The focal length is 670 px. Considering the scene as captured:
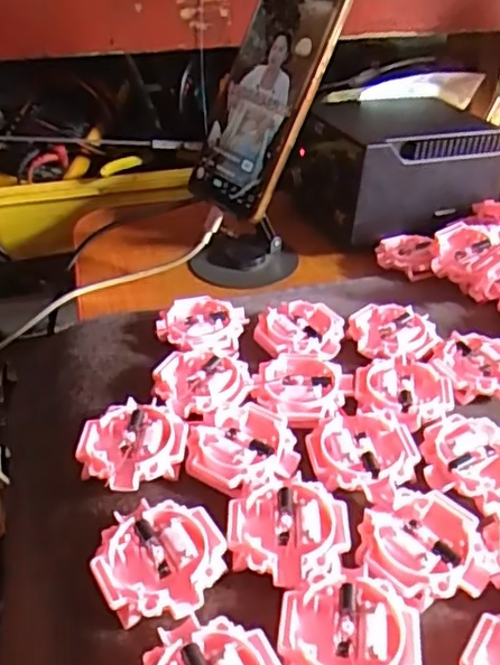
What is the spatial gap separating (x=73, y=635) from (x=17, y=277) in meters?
0.430

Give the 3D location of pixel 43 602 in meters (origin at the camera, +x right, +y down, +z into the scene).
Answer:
(-0.092, 0.121, 0.303)

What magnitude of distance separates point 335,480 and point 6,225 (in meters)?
0.432

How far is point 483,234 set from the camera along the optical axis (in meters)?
0.484

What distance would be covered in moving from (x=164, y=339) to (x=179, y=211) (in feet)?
0.545

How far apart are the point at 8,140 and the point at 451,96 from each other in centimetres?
42.0

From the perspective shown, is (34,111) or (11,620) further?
(34,111)

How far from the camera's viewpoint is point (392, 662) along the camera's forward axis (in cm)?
24.6

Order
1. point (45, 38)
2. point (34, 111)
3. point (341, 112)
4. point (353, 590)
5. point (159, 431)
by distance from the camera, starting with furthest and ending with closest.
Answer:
point (34, 111) > point (341, 112) > point (45, 38) > point (159, 431) > point (353, 590)

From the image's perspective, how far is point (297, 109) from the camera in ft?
1.399

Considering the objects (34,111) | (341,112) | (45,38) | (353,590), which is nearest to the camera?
(353,590)

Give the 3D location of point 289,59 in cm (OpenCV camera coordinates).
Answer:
(2.6, -17.7, 42.8)

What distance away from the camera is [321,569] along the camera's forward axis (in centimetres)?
27.8

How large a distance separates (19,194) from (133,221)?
0.413 ft

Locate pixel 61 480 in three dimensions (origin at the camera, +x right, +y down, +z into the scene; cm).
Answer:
(-9.3, 7.3, 33.3)

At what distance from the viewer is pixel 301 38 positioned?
0.428m

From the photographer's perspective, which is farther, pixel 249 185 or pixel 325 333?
pixel 249 185

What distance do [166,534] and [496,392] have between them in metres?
0.200

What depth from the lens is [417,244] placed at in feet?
1.643

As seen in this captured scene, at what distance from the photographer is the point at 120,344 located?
42.0 centimetres

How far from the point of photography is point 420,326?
41.7 cm

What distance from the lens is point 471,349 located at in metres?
0.395
